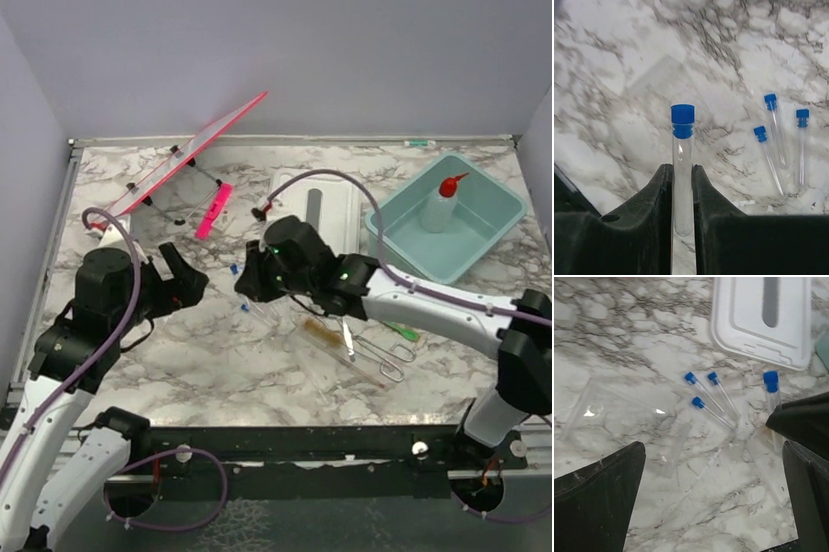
Which way must you shift to be aligned with the white lid at column 763, row 314: left or right? Right.
In the approach direction, what's the distance between the fingertips and the white lid at column 763, row 314? Approx. 13.2in.
